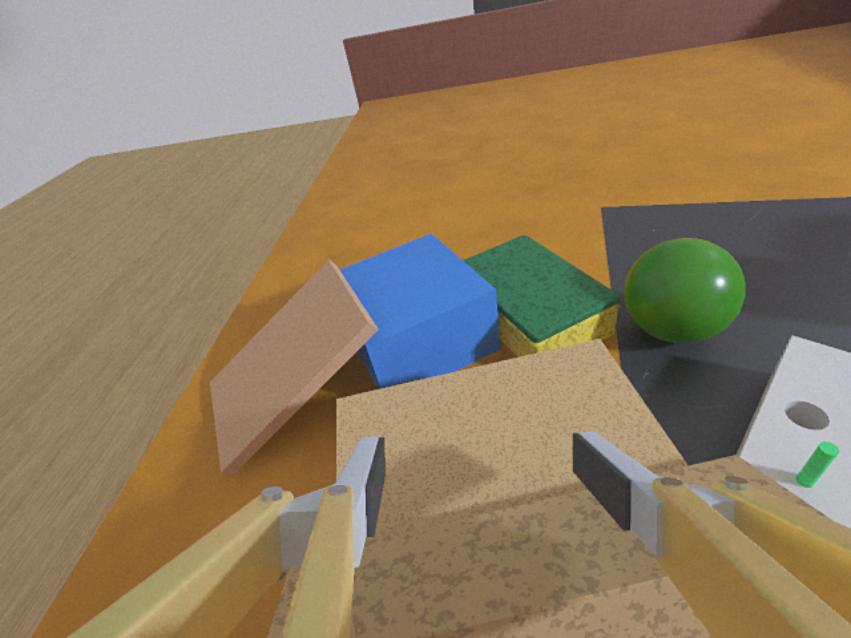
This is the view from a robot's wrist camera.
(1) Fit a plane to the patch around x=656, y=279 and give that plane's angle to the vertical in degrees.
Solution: Approximately 39°
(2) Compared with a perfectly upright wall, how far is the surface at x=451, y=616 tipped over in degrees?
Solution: Approximately 63°
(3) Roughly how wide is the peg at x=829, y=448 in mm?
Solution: Approximately 6 mm
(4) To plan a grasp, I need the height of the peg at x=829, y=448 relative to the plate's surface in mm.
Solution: Approximately 24 mm
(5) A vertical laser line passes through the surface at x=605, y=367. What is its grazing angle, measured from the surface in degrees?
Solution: Approximately 90°
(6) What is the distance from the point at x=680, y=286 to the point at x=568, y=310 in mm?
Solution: Approximately 64 mm
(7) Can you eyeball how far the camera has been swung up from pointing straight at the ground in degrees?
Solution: Approximately 50°
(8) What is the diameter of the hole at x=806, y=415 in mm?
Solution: Approximately 17 mm
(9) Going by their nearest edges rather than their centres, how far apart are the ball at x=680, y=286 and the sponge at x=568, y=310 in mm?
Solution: Approximately 4 mm
